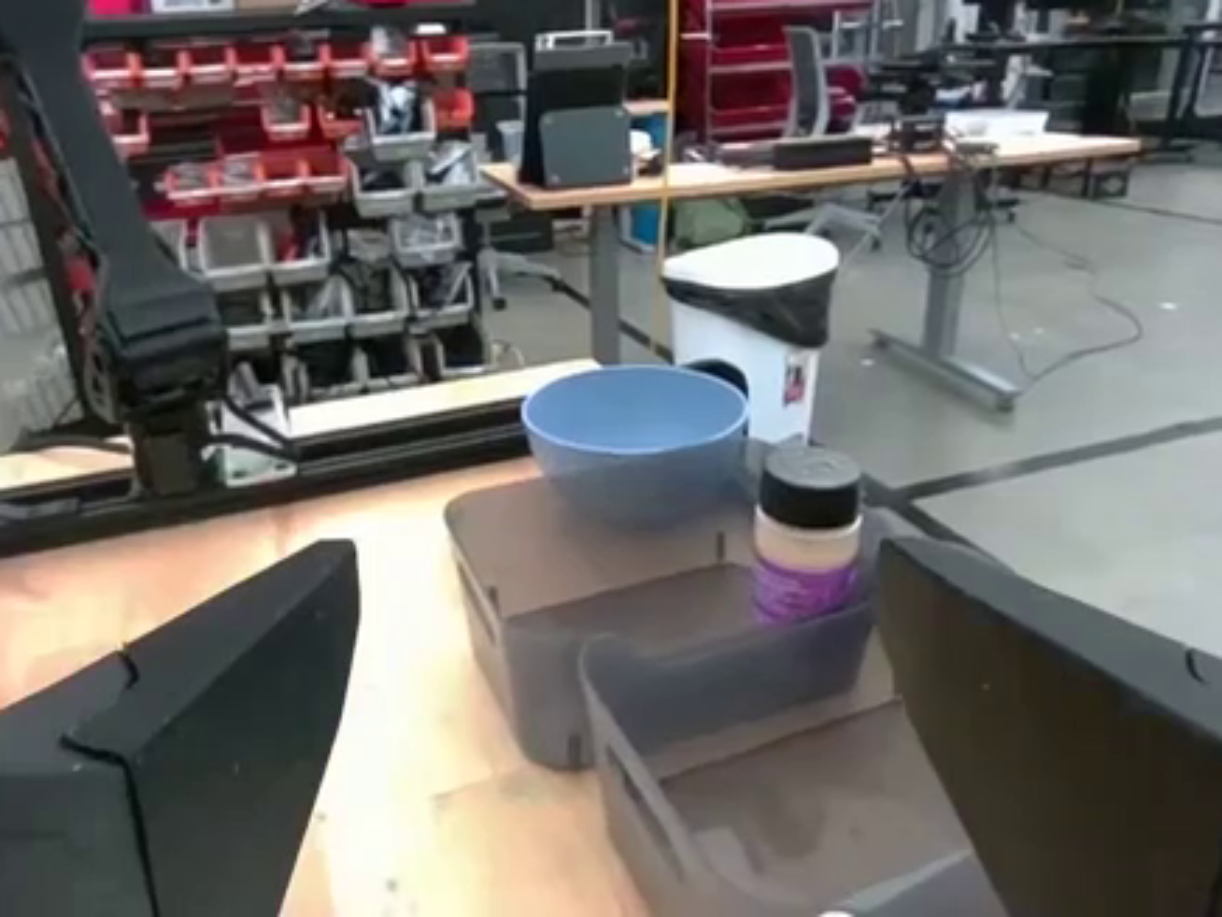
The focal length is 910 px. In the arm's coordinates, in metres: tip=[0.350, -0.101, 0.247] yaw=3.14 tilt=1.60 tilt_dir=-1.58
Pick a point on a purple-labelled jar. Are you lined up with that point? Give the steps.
Purple-labelled jar: at (805, 531)
Spot straight below the gripper: below the picture
Gap right in the picture ≈ 0.106 m
Gap up in the picture ≈ 0.269 m
Picture right, in the arm's axes = (cos(yaw), sin(yaw)) = (cos(3.14), sin(3.14)) = (-1.000, 0.002)
Picture up, in the arm's axes = (-sin(yaw), cos(yaw)) = (-0.002, -1.000)
Move = gap right × picture right + gap up × picture up = 0.106 × (-1.000, 0.002) + 0.269 × (-0.002, -1.000) = (-0.107, -0.269) m
Target = tip + move = (0.350, -0.101) + (-0.107, -0.269) = (0.243, -0.370) m
Distance to move = √((-0.107)² + (-0.269)²) = 0.289 m
Lined up (within 0.02 m)? 0.289 ≥ 0.02, so no
